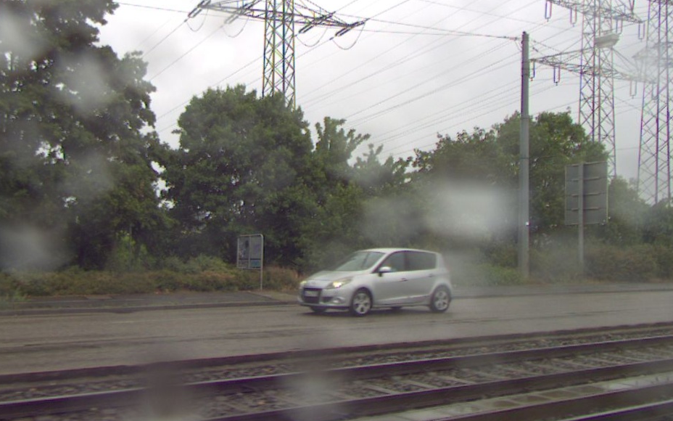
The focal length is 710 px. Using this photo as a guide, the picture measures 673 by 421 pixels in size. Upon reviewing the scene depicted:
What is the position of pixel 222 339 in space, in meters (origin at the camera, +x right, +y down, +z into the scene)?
(-1.83, 1.98, 11.30)

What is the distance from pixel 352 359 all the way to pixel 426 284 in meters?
9.35

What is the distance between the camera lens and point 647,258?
41984 mm

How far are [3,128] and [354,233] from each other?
14164 mm

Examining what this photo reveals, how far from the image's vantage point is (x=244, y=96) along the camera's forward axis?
3288 cm

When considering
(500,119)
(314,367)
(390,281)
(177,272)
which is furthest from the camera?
(500,119)

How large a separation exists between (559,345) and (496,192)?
3446cm

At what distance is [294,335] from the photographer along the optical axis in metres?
11.9

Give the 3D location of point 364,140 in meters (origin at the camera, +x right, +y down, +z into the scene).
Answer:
(1.34, -3.52, 38.79)

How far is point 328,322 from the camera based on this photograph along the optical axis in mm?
14647

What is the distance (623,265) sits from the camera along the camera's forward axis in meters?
41.5

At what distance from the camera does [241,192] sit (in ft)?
95.4

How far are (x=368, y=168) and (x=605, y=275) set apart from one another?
45.3 ft

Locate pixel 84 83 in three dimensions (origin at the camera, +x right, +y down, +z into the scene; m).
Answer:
(-9.42, -4.61, 25.78)

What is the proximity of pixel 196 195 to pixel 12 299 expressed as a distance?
43.2 ft

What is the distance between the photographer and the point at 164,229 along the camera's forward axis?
31.7 metres

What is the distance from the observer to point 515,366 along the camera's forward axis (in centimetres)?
1037

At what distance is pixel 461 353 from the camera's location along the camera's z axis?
415 inches

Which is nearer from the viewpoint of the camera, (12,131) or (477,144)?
(12,131)

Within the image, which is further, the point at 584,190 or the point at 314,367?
the point at 584,190

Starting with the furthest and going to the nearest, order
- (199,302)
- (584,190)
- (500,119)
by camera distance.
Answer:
(500,119), (584,190), (199,302)

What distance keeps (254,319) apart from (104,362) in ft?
24.1

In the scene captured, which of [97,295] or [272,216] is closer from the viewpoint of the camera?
[97,295]
